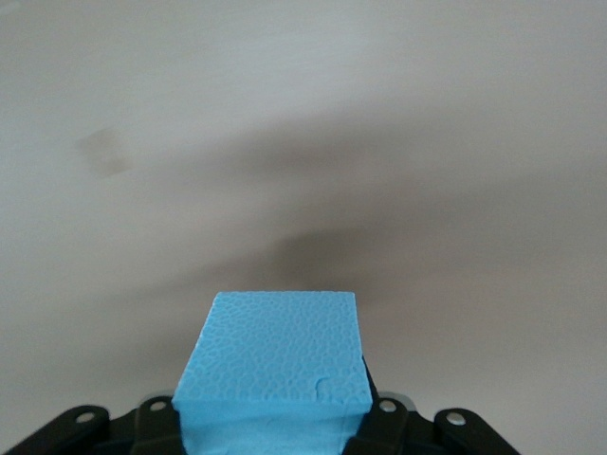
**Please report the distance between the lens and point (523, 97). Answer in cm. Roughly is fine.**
Roughly 23 cm

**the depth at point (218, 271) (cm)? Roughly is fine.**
Roughly 27 cm

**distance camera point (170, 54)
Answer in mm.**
Roughly 218 mm

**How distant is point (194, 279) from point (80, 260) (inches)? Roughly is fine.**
Roughly 3 in

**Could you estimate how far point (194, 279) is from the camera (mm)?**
Roughly 269 mm

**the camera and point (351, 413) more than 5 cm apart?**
Yes

